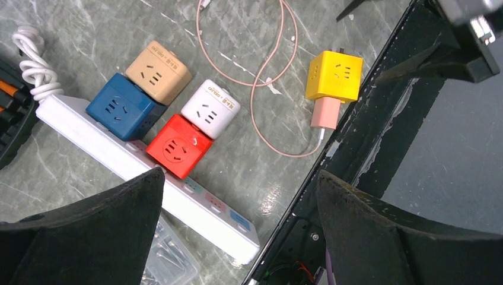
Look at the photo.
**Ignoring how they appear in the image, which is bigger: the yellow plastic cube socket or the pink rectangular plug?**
the yellow plastic cube socket

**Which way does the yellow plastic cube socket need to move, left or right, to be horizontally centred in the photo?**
left

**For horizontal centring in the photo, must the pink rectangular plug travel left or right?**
left

